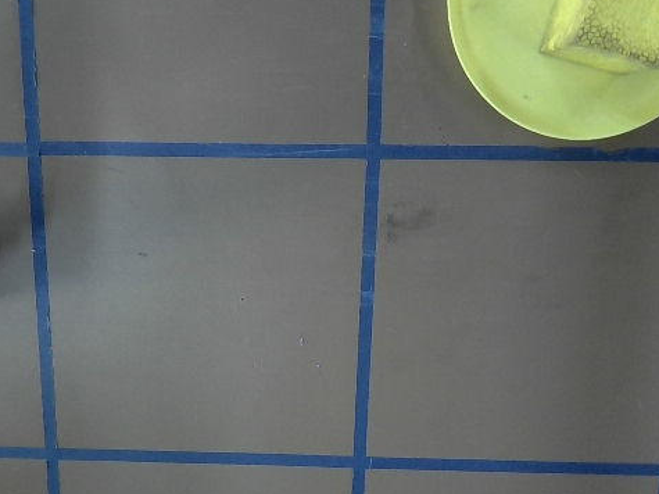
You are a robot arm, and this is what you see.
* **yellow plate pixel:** [507, 43]
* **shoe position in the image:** not in the image
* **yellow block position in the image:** [620, 9]
